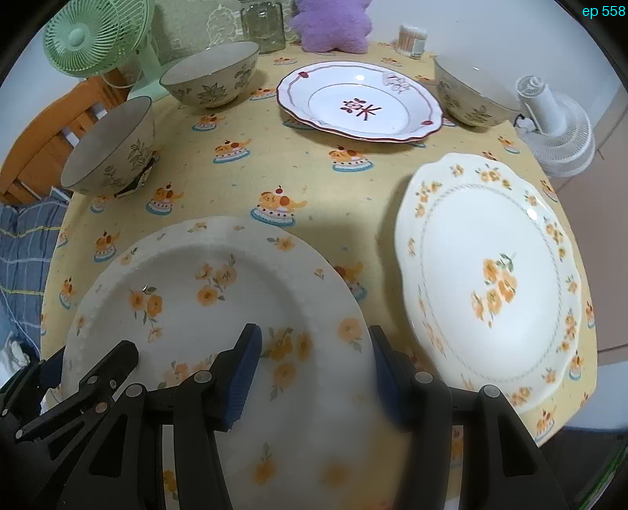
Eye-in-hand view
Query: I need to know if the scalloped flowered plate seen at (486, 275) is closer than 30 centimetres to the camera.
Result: yes
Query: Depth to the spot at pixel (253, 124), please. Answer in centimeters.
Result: 22.1 centimetres
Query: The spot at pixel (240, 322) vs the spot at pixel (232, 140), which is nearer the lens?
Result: the spot at pixel (240, 322)
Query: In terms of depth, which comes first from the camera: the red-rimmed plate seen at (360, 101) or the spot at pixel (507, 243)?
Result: the spot at pixel (507, 243)
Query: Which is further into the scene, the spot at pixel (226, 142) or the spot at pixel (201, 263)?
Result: the spot at pixel (226, 142)
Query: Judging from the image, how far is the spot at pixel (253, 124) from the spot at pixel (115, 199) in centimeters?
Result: 17.7 centimetres
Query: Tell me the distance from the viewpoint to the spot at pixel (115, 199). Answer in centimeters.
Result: 19.6 centimetres
